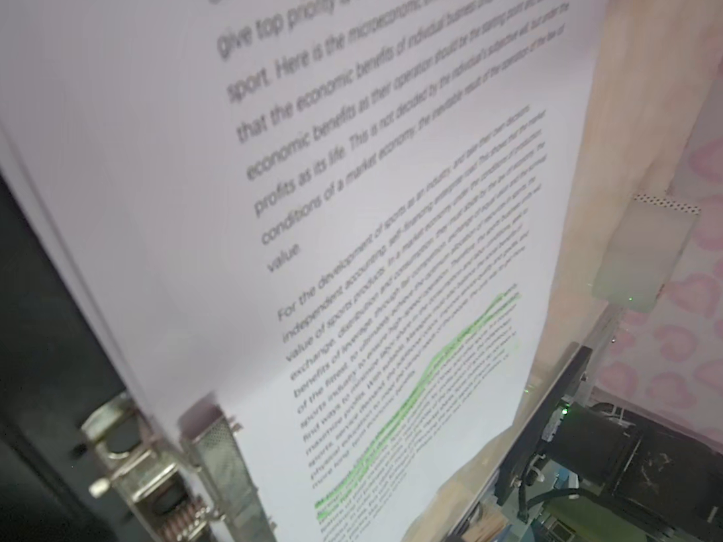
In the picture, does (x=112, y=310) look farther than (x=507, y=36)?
No

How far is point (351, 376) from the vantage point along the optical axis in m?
0.138

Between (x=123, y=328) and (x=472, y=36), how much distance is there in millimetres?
111

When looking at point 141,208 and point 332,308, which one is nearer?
point 141,208

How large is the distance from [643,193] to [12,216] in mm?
507

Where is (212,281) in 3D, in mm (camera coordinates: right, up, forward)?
(-29, -2, 80)

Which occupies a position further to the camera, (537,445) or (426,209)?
(537,445)

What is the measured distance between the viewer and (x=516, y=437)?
1.469 ft

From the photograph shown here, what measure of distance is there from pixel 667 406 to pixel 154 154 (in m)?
0.917

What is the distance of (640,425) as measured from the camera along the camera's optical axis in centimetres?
47.5

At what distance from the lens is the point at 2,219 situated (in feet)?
0.165

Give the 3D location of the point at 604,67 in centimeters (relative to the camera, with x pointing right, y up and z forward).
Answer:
(10.8, 8.6, 23.9)

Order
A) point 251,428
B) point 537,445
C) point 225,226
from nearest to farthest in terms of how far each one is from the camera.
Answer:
1. point 225,226
2. point 251,428
3. point 537,445

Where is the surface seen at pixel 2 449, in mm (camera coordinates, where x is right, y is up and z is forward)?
(-55, -25, 57)

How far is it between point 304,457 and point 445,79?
10.6 centimetres

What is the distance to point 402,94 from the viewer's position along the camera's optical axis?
11.1 cm

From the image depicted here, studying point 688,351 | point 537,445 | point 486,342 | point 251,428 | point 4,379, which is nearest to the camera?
point 4,379

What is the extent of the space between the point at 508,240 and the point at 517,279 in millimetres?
42

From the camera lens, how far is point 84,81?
0.177ft

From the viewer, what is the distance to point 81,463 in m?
0.069

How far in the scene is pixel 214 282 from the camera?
0.264 ft

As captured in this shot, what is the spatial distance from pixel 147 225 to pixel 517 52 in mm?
130

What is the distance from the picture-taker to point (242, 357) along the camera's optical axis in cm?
9.4
